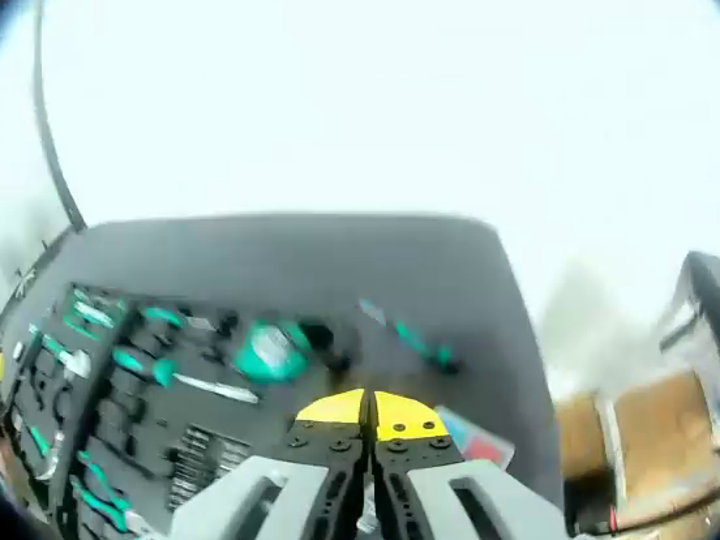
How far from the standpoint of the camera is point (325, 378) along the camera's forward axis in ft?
0.683

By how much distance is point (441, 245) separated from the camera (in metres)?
0.369

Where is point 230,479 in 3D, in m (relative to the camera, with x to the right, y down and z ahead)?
(-0.033, 0.052, 0.048)

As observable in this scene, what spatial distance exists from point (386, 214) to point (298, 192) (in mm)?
165

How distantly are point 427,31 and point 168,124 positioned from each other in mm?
491

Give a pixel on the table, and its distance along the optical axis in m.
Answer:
(350, 260), 0.357 m

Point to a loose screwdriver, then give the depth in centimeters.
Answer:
[408,334], 26.7 centimeters

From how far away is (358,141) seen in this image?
392 mm

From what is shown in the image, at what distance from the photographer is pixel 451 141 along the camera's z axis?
36.4 centimetres

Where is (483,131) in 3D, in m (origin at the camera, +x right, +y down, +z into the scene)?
(0.179, -0.205, 0.341)

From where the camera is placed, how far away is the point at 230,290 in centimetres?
32.0

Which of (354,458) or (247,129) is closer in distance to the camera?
(354,458)

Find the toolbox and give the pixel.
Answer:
[115, 397]

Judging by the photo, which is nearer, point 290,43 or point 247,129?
point 290,43

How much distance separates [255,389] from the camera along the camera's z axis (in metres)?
0.202

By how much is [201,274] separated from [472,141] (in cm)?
43.8

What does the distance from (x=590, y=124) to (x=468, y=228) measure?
0.927 feet

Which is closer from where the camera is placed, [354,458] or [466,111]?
[354,458]

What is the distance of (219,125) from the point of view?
0.397m

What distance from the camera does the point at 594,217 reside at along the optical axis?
0.376m
